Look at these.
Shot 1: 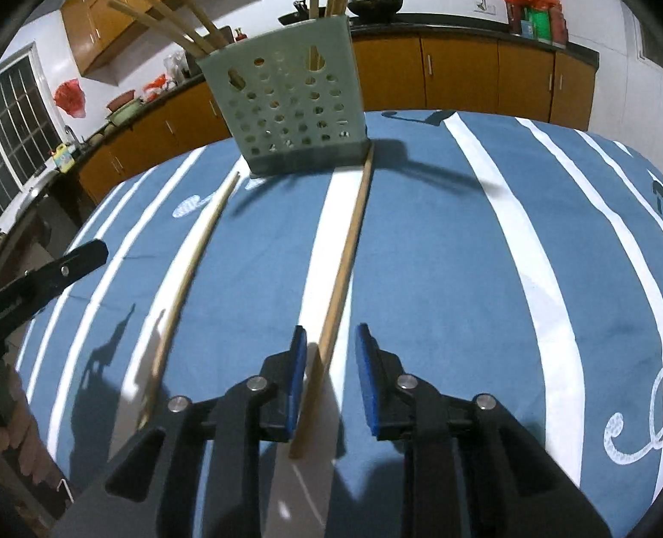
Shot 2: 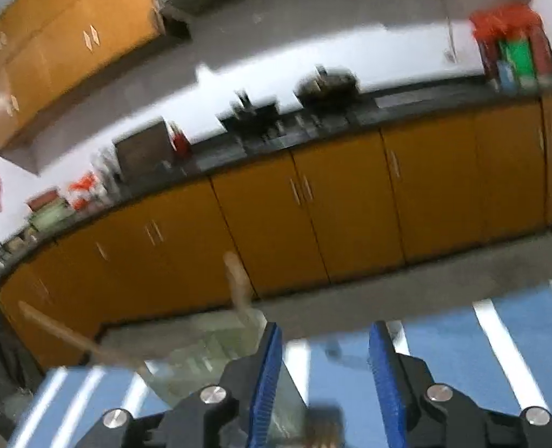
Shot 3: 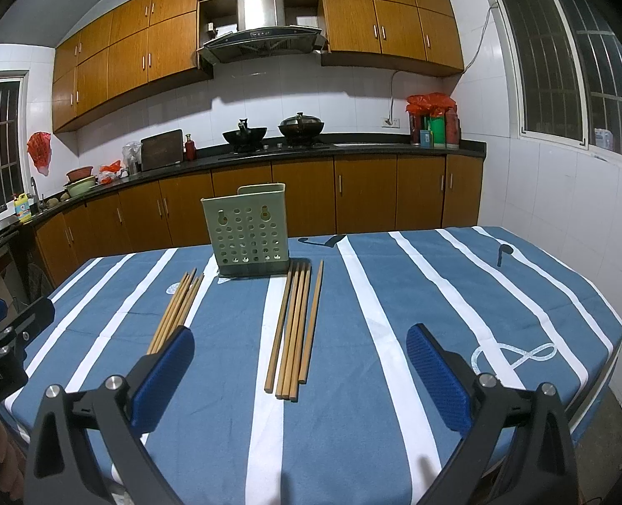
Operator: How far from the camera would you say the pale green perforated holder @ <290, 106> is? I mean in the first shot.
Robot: 198 mm
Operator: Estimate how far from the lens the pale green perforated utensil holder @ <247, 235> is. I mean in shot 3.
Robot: 410 mm
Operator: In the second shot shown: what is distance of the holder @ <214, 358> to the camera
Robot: 317 mm
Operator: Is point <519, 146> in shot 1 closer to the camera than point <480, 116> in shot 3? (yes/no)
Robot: Yes
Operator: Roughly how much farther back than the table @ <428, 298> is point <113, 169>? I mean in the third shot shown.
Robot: 1415 mm
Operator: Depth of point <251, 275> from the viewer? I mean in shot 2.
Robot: 1656 mm
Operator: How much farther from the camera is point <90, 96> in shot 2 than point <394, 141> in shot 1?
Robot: 1715 mm
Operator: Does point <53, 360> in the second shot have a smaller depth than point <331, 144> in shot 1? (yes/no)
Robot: No
